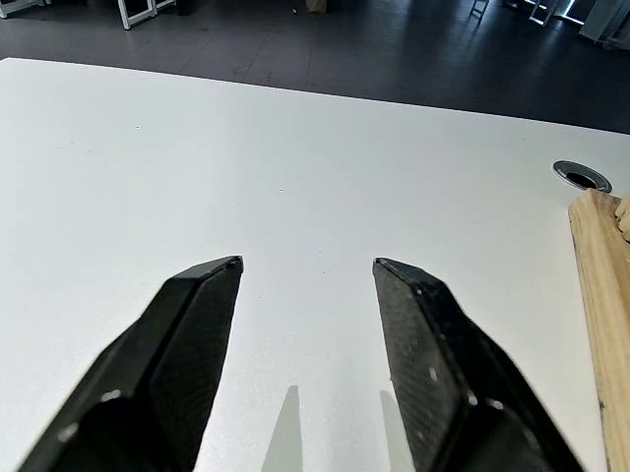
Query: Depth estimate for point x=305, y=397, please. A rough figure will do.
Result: 14cm.
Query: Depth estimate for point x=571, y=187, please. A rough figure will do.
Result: 30cm.
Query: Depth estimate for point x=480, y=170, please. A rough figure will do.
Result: 31cm.
